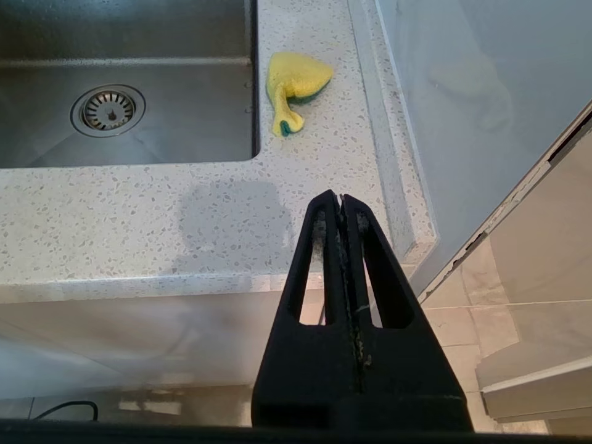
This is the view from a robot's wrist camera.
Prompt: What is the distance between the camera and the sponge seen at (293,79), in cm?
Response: Roughly 37.0 centimeters.

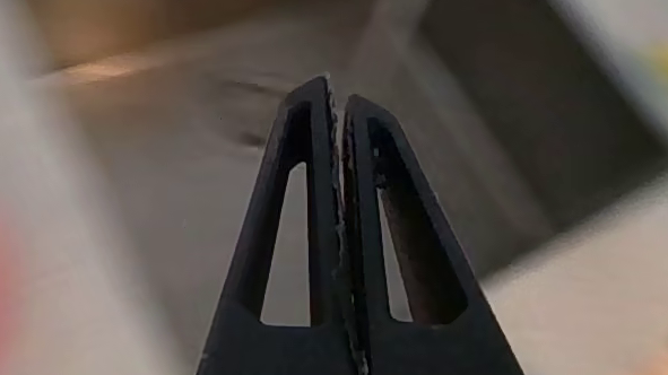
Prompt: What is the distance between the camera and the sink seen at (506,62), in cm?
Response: Roughly 84.9 centimeters.

